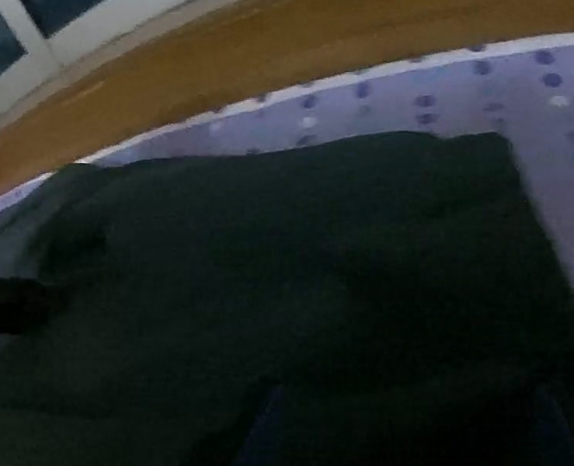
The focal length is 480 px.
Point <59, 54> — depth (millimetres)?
529
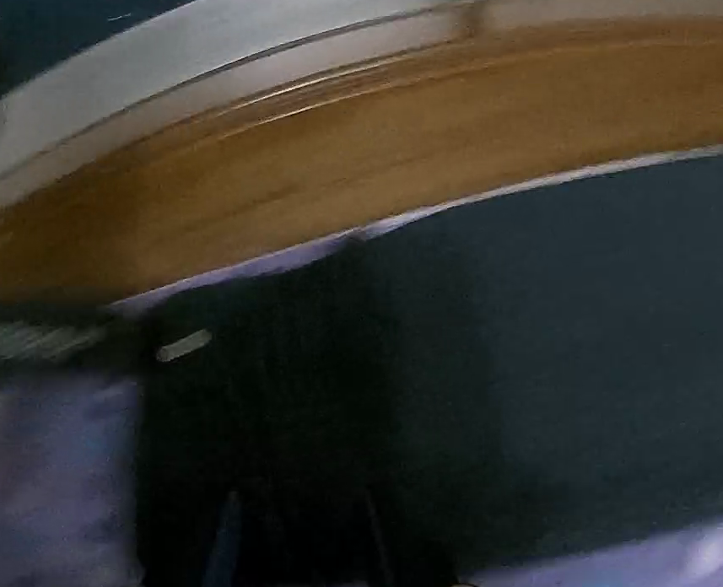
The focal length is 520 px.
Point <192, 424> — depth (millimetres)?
152
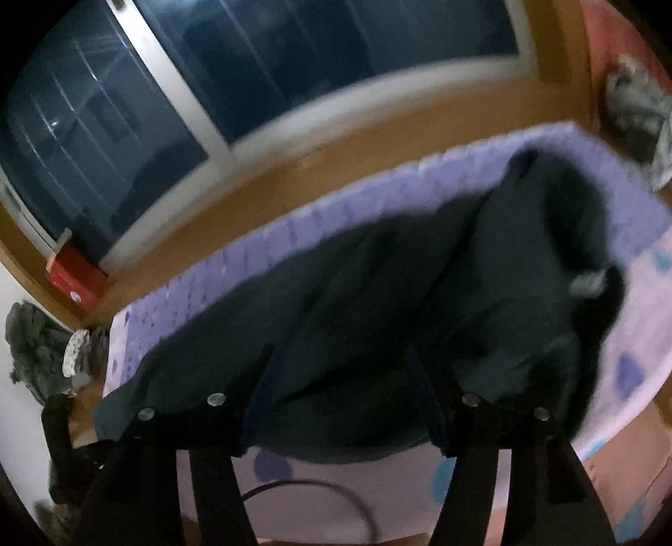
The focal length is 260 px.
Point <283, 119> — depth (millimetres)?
364
